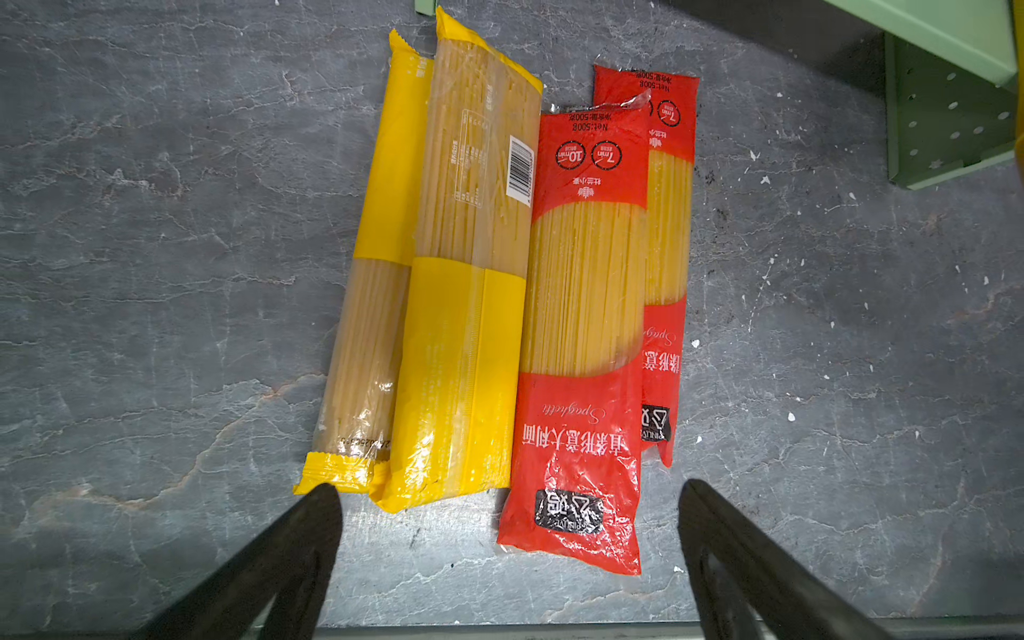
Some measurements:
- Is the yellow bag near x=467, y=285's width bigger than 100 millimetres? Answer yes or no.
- no
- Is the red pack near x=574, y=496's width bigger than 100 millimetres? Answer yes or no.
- no
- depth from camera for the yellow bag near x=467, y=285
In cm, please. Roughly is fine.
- Approximately 21 centimetres.
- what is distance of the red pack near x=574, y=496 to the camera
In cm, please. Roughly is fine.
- About 21 centimetres.
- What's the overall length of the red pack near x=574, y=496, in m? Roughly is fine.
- 0.27 metres, roughly.
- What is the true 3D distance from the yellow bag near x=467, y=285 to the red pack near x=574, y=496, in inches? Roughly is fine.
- Just about 5 inches.
